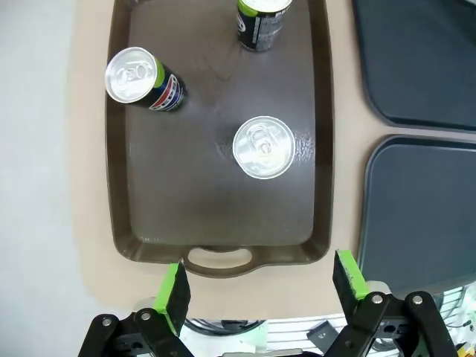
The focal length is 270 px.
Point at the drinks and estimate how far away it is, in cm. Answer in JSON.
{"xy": [262, 146], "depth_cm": 21.5}
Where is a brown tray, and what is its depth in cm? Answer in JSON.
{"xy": [224, 262], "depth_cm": 35.2}
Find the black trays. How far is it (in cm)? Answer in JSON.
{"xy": [416, 216], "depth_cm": 35.1}
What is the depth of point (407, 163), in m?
0.34
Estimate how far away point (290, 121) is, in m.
0.33
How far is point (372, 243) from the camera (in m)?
0.36
